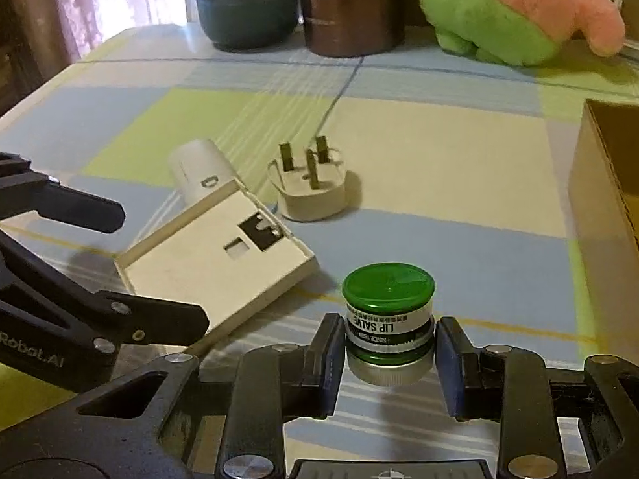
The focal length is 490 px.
sensor-to-green lid at (378,288) distance ... 5.4 in
the green lid at (378,288) - width ... 1.0 in
